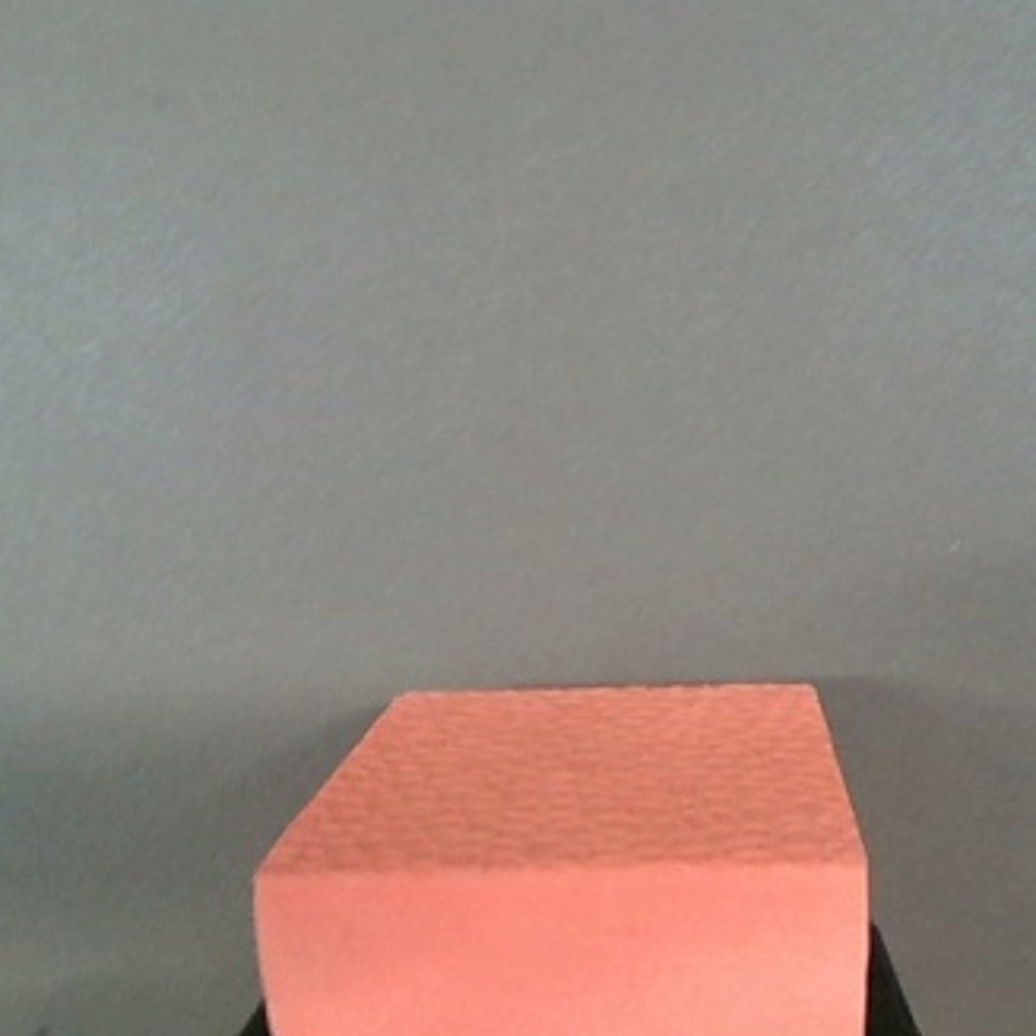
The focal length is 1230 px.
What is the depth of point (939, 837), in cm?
19.3
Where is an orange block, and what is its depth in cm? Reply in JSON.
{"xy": [559, 917], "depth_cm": 11.3}
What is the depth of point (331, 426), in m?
0.190
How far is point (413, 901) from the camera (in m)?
0.114
